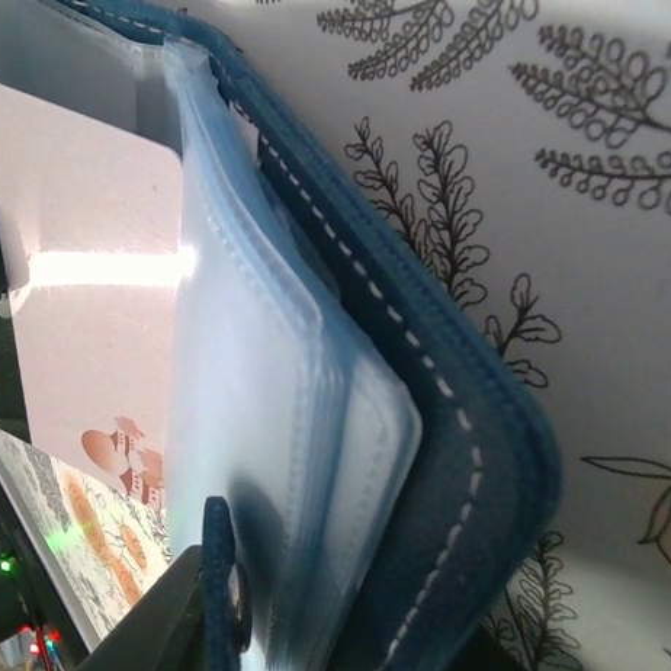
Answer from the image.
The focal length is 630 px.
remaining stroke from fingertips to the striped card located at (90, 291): 0.029 m
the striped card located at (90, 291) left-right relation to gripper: left
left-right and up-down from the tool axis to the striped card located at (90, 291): left 0.038 m and up 0.035 m
